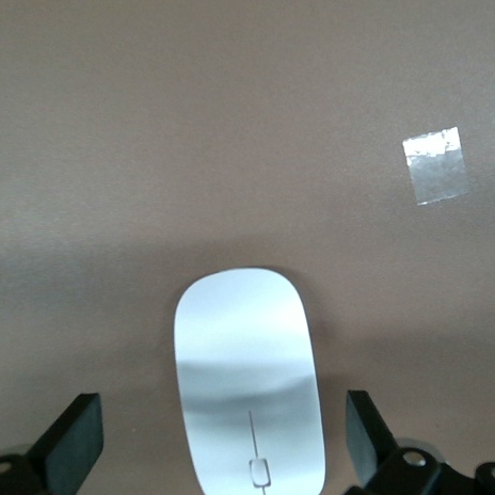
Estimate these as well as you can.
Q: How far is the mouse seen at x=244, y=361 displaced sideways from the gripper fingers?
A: Right 0.7 centimetres.
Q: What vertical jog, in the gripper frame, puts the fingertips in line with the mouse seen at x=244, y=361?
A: Up 1.1 centimetres.
